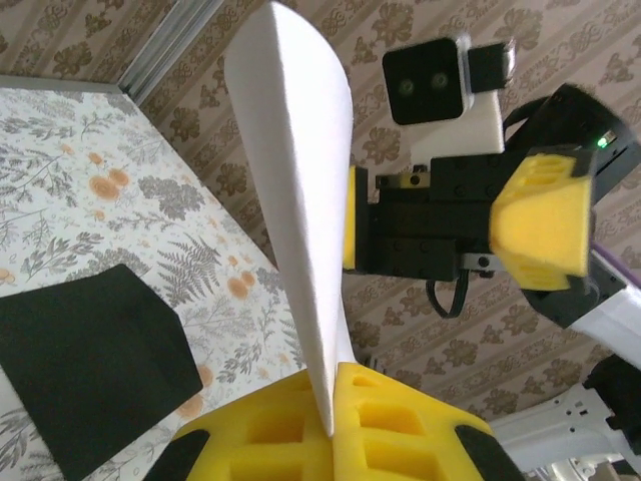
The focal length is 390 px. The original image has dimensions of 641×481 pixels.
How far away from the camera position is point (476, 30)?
24.30 inches

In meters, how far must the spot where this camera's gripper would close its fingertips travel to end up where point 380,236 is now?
0.148

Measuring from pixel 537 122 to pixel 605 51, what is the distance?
0.497 meters

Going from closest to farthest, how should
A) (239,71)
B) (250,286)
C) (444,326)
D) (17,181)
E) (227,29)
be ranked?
1. (239,71)
2. (17,181)
3. (250,286)
4. (227,29)
5. (444,326)

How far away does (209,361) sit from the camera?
49.3 cm

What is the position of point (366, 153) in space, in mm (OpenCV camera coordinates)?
(77, -159, 711)

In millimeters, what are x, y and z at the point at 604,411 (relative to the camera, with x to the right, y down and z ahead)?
(297, 180, 409)

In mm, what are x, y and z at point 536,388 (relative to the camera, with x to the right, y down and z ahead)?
(422, 292, 769)

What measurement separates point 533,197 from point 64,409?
15.52 inches

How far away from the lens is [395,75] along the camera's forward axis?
0.686ft

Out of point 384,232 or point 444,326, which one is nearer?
point 384,232

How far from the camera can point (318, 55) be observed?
0.215 ft

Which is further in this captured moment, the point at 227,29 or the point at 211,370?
the point at 227,29

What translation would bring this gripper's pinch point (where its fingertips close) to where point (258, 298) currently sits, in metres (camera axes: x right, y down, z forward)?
(-0.110, 0.061, 0.559)

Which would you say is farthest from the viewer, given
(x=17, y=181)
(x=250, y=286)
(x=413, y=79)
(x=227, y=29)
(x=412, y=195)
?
(x=227, y=29)

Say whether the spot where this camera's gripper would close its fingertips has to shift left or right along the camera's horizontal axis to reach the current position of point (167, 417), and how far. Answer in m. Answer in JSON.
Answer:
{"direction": "left", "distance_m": 0.165}

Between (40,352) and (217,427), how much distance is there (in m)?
0.375

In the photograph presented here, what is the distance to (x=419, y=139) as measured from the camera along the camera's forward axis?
22.2 centimetres

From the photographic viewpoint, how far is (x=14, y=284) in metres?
0.367

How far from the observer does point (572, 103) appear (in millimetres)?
236

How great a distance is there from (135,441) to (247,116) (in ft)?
1.327

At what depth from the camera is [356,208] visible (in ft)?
0.729

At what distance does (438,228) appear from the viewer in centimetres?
21.7

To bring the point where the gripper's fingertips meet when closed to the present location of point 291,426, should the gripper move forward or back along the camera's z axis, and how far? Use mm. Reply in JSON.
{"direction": "back", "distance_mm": 21}

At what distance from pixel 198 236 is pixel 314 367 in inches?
23.48

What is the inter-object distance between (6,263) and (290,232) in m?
0.435

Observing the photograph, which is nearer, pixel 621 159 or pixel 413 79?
pixel 413 79
